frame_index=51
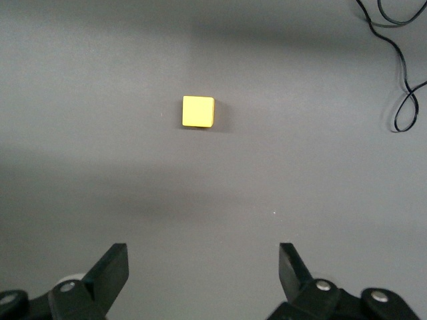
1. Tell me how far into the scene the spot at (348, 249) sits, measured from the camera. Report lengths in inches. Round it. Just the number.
21
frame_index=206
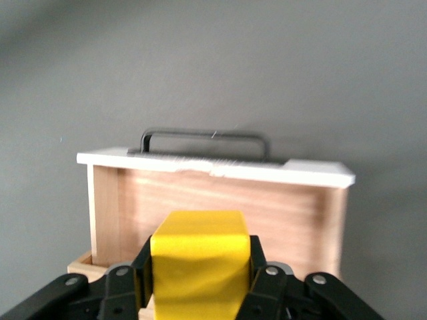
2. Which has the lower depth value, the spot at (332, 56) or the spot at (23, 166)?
spot at (332, 56)
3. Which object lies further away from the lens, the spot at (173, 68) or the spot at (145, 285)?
spot at (173, 68)
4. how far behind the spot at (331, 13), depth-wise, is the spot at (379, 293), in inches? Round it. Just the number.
2
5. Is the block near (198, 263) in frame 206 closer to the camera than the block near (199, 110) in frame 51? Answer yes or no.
Yes.
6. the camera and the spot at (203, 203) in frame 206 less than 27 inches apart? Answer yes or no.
Yes.
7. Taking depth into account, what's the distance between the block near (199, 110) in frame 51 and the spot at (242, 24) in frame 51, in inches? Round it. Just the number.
7
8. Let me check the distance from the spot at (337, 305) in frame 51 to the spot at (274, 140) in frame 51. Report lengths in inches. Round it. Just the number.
16
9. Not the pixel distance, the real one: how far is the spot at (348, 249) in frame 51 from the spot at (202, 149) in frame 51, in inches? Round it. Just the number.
14
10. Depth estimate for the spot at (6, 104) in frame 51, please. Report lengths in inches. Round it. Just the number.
20
